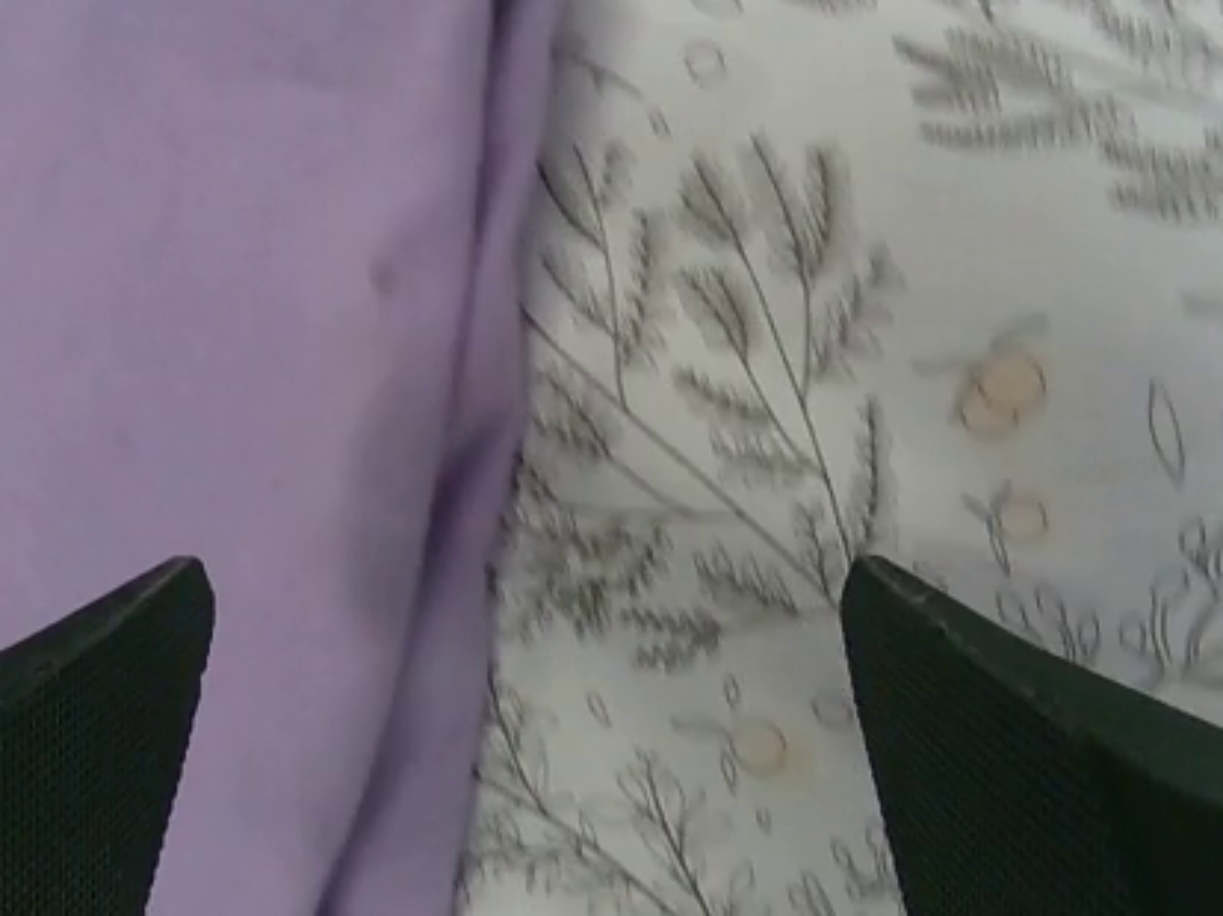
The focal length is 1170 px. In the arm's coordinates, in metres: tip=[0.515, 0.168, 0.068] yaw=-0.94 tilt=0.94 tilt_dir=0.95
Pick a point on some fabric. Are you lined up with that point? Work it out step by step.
Fabric: pixel (57, 234)
Going straight down, the gripper lands at: (643, 550)
Gap right in the picture ≈ -0.114 m
Gap up in the picture ≈ 0.058 m
Picture right, in the arm's axes = (cos(yaw), sin(yaw)) = (cos(-0.94), sin(-0.94)) = (0.590, -0.808)
Picture up, in the arm's axes = (-sin(yaw), cos(yaw)) = (0.808, 0.590)
Move = gap right × picture right + gap up × picture up = -0.114 × (0.590, -0.808) + 0.058 × (0.808, 0.590) = (-0.020, 0.126) m
New position = tip + move = (0.515, 0.168) + (-0.020, 0.126) = (0.495, 0.294) m
Length of the move = √((-0.020)² + 0.126²) = 0.128 m
Lined up (within 0.02 m)? 0.128 ≥ 0.02, so no
